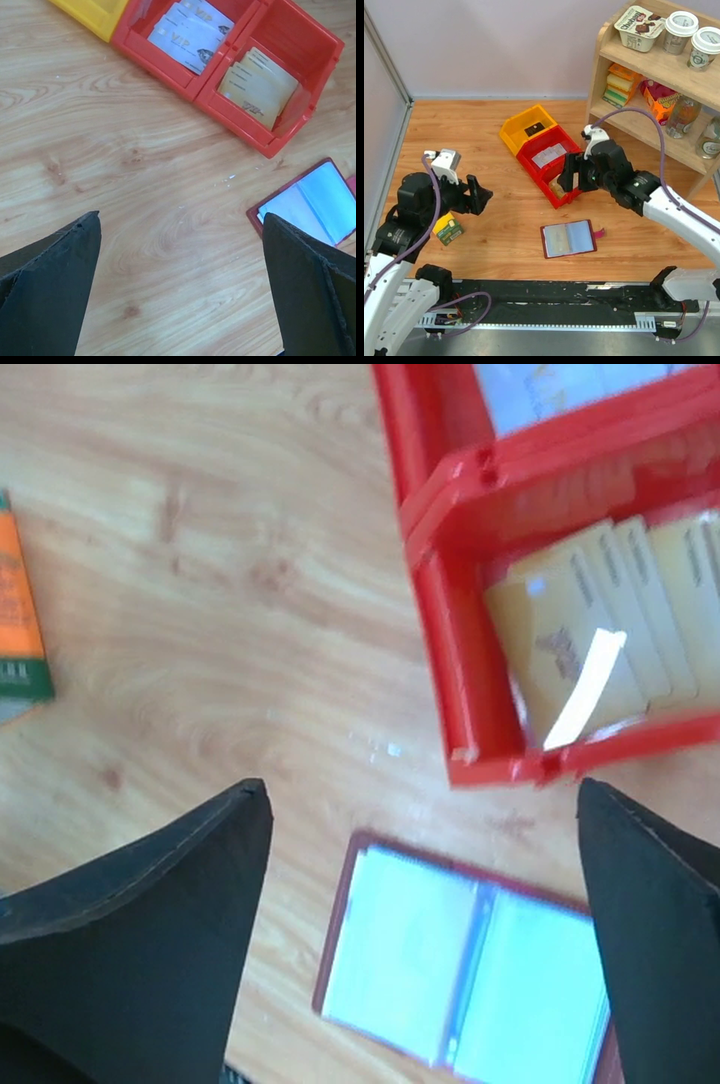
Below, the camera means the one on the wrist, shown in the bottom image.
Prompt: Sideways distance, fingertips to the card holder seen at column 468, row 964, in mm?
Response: Approximately 28 millimeters to the right.

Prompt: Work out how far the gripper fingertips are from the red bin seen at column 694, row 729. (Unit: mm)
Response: 125 millimeters from the fingertips.

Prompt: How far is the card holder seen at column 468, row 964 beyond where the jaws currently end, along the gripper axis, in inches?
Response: Still 1.1 inches.

